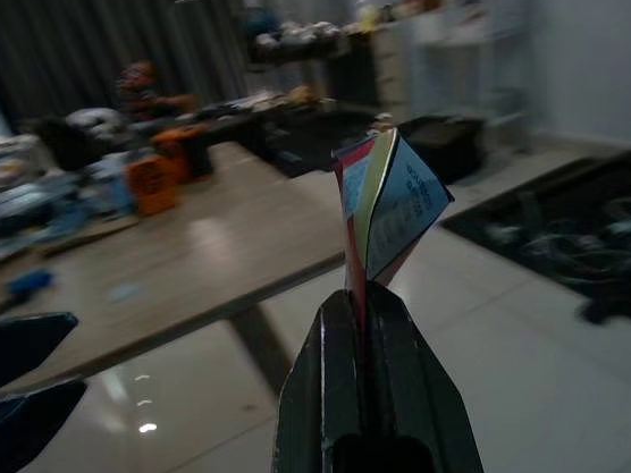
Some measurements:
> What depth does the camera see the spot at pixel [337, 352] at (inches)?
3.1
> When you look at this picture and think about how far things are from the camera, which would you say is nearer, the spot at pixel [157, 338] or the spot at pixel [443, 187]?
spot at pixel [443, 187]
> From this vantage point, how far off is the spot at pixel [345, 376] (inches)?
2.9
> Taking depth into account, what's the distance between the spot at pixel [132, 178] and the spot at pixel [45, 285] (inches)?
8.3
